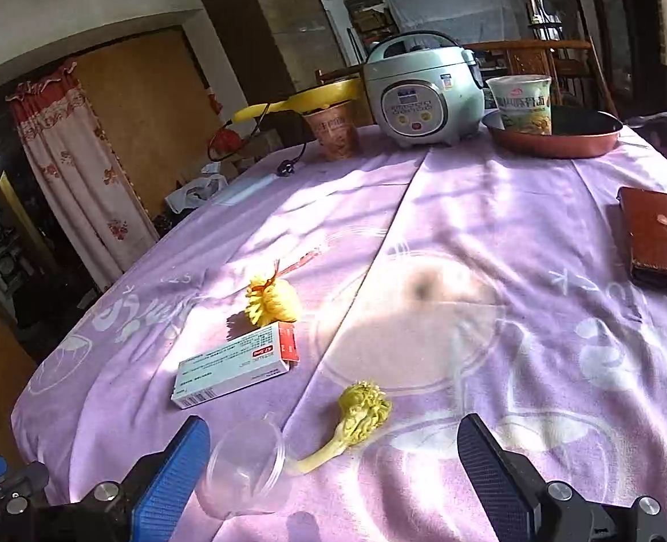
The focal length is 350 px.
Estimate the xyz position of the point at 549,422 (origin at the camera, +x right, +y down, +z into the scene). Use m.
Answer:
(0.120, 0.078, 0.154)

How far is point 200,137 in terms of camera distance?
2394 mm

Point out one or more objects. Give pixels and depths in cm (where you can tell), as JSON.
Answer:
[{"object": "clear plastic cup", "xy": [248, 470]}, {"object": "brown paper cup", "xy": [333, 129], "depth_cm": 67.2}, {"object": "white medicine box", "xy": [235, 373], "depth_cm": 25.1}, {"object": "yellow crumpled net", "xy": [272, 301]}, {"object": "noodle cup", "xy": [522, 105], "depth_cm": 44.2}, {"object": "brown case", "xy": [660, 241]}]

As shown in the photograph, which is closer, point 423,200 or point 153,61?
point 423,200

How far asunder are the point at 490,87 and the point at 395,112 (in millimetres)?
170

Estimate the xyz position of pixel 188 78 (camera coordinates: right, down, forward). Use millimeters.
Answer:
(-1085, -1517, 2259)

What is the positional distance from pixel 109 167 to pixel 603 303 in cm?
222.0

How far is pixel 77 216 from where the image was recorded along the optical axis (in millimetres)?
1560

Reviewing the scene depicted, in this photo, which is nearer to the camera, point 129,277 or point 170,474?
point 170,474

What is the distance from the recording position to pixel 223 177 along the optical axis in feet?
6.868

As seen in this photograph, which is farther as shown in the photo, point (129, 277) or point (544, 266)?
point (129, 277)

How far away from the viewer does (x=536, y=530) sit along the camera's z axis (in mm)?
52

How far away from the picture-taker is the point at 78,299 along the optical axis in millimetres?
2898

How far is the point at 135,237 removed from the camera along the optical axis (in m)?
1.881

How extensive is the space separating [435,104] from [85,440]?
647 mm

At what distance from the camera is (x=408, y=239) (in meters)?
0.357

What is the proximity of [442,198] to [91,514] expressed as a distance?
432 mm

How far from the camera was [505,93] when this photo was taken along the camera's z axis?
1.476 feet
